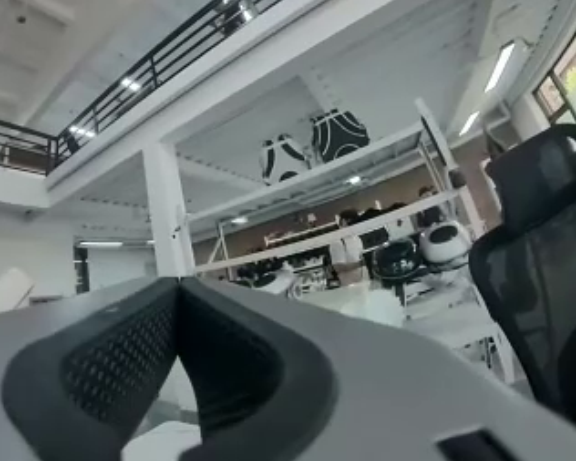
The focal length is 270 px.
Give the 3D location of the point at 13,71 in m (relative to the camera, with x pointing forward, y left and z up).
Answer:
(3.371, 6.088, 3.291)

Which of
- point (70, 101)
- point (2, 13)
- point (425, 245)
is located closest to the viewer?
point (425, 245)

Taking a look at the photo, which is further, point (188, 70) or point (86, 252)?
point (86, 252)

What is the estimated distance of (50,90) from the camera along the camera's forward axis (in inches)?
132.08

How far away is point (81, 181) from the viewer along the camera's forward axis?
8.681ft

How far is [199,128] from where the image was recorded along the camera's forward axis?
7.176ft

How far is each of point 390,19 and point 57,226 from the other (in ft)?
18.58

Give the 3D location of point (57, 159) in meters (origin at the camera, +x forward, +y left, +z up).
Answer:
(3.255, 3.631, 0.941)

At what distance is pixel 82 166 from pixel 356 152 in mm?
3022

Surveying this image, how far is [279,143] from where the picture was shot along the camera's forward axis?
1985 millimetres

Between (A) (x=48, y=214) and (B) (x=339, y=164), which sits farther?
(A) (x=48, y=214)

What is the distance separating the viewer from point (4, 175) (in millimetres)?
2388

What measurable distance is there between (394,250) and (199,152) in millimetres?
2495

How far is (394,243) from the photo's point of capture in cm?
186.7

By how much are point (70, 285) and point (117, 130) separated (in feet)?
11.57

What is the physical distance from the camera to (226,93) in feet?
6.15

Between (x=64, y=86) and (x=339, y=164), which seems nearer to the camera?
(x=339, y=164)

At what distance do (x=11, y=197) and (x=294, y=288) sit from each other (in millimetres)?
3742

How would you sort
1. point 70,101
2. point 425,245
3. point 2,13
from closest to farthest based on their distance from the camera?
point 425,245 < point 2,13 < point 70,101

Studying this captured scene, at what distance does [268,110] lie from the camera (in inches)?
107.86

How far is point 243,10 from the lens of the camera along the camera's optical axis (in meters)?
1.99

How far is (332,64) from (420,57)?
107.3cm

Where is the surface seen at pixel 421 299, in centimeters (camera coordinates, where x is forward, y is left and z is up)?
(222.5, -101.9, -54.7)
